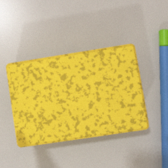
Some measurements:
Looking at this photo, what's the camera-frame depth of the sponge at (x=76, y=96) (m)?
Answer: ~0.200 m
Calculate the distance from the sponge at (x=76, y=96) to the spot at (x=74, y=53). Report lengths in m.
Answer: ~0.033 m
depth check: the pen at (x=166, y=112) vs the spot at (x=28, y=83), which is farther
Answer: the pen at (x=166, y=112)
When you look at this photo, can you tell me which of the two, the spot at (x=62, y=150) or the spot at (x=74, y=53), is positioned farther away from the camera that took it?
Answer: the spot at (x=62, y=150)
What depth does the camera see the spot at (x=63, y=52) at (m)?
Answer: ~0.235 m
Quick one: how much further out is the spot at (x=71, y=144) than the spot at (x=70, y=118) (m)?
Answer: ~0.036 m
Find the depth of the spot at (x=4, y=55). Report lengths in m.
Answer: ~0.230 m
